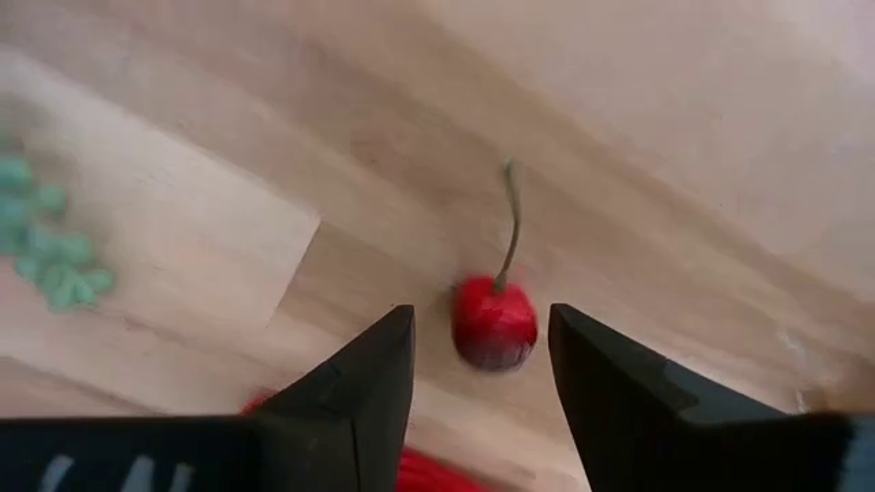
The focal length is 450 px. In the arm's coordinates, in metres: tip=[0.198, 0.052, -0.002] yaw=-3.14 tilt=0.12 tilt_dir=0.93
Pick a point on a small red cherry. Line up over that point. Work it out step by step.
Small red cherry: pixel (495, 325)
Where the gripper would land: (490, 322)
Gap right in the picture: about 0.001 m
Gap up in the picture: about 0.002 m
Picture right, in the arm's axes = (cos(yaw), sin(yaw)) = (cos(-3.14), sin(-3.14)) = (-1.000, -0.002)
Picture up, in the arm's axes = (-sin(yaw), cos(yaw)) = (0.002, -1.000)
Move = gap right * picture right + gap up * picture up = 0.001 * (-1.000, -0.002) + 0.002 * (0.002, -1.000) = (-0.001, -0.002) m
Goal = tip + move = (0.198, 0.052) + (-0.001, -0.002) = (0.197, 0.050) m
Length of the move = sqrt((-0.001)^2 + (-0.002)^2) = 0.002 m
Lined up before the move (within 0.02 m)? 0.002 < 0.02, so yes
